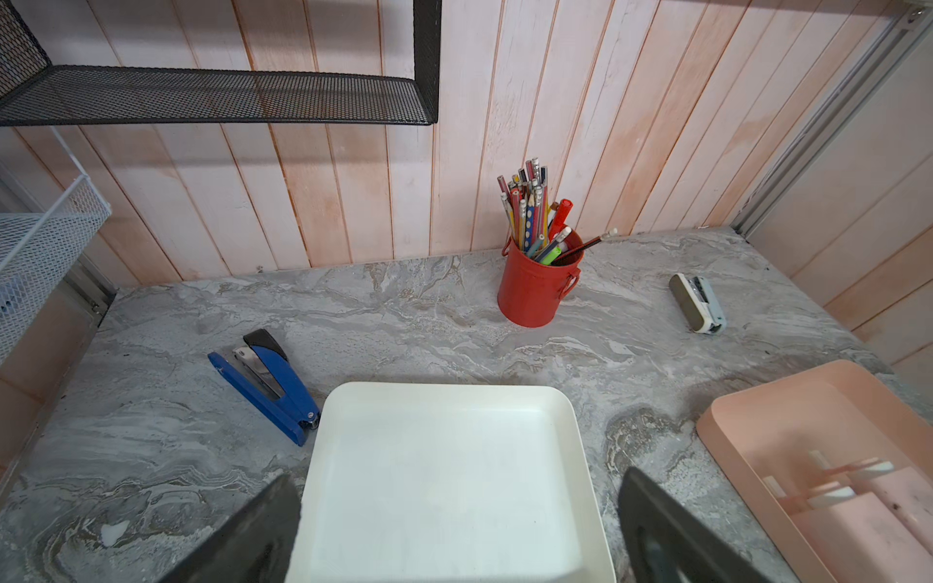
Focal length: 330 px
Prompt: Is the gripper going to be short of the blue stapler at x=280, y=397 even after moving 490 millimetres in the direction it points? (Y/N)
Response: N

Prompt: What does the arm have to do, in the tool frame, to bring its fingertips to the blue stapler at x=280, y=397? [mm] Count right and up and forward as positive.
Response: (-193, -162, 209)

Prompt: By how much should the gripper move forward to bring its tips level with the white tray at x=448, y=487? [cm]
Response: 15.2

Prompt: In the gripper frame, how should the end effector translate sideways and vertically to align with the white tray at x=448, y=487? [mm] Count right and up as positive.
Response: (-10, -220)

